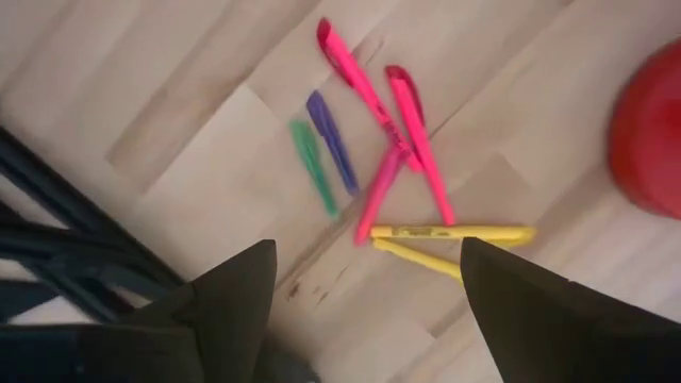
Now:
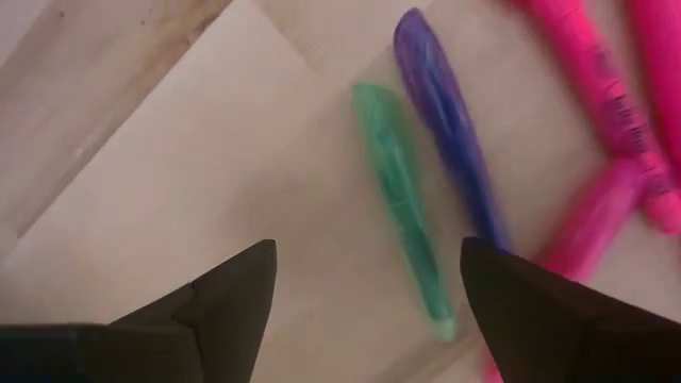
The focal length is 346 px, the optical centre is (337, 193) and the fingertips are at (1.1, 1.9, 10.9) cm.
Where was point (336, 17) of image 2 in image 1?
[283, 93]
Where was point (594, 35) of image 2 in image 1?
[377, 100]
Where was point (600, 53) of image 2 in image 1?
[379, 106]
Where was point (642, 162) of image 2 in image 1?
[399, 145]
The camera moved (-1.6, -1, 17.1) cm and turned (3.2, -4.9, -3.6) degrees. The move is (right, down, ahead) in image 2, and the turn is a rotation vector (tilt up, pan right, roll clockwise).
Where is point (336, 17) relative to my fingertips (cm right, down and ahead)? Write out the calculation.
In image 1: (283, 93)
Lens distortion: small
With the camera's turn undone = (283, 93) rotated by (-3.2, 4.9, 3.6) degrees = (319, 112)
Disparity in y = 112 - 17 = 95 px
Pixels from centre = 112 - 193 = -81 px
Depth = (focal length * move down - pixels from centre * move ahead) / disparity = (346 * (-1) - (-81) * 17.1) / 95 = (-346 - (-1385.1)) / 95 = 1039.1 / 95 = 10.9 cm
Right of the camera = (x - centre x) * depth / focal length = (336 - 337) * 10.9 / 346 = 0.0 cm
Down from the camera = (y - centre y) * depth / focal length = (17 - 193) * 10.9 / 346 = -5.5 cm
Offset = (right, down, depth) - fingertips = (0.0, -5.5, 10.9) - (1.1, 1.9, 10.9) = (-1.1, -7.4, 0.0) cm
Between the fingers? no
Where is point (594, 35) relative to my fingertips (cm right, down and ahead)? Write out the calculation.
In image 1: (377, 100)
Lens distortion: small
With the camera's turn undone = (377, 100) rotated by (-3.2, 4.9, 3.6) degrees = (412, 123)
Disparity in x = 412 - 594 = -182 px
Pixels from centre = 412 - 337 = 75 px
Depth = (focal length * move right - pixels from centre * move ahead) / disparity = (346 * (-1.6) - 75 * 17.1) / (-182) = (-553.6 - 1282.5) / (-182) = -1836.1 / (-182) = 10.1 cm
Right of the camera = (x - centre x) * depth / focal length = (594 - 337) * 10.1 / 346 = 7.5 cm
Down from the camera = (y - centre y) * depth / focal length = (35 - 193) * 10.1 / 346 = -4.6 cm
Offset = (right, down, depth) - fingertips = (7.5, -4.6, 10.1) - (1.1, 1.9, 10.9) = (6.4, -6.5, -0.8) cm
Between the fingers? no
